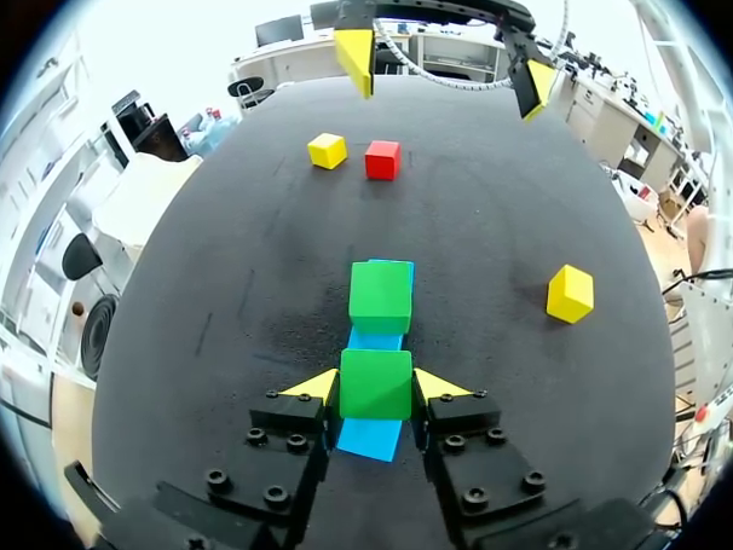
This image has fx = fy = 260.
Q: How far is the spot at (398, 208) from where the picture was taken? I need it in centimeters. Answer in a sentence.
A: It's roughly 23.4 centimeters from the lens.
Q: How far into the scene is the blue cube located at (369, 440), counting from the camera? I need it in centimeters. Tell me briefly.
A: Roughly 11.4 centimeters.
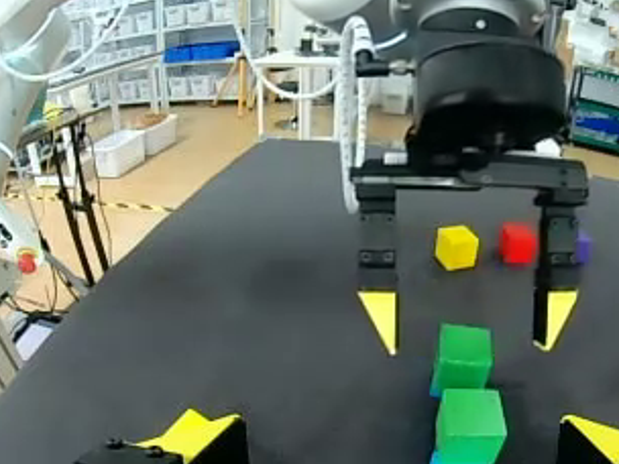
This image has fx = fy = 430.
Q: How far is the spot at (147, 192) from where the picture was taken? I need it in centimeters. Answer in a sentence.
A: It's roughly 258.8 centimeters from the lens.
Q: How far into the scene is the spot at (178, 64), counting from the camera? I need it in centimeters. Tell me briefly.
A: Roughly 442.5 centimeters.
